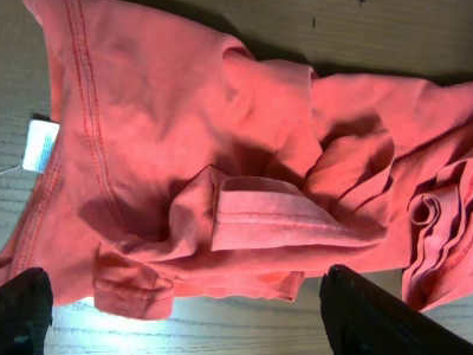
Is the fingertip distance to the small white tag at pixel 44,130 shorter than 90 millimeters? No.
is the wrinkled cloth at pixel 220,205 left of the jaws No.
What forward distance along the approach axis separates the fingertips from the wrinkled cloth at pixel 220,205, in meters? 0.113
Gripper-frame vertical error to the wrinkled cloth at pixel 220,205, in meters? down by 0.052
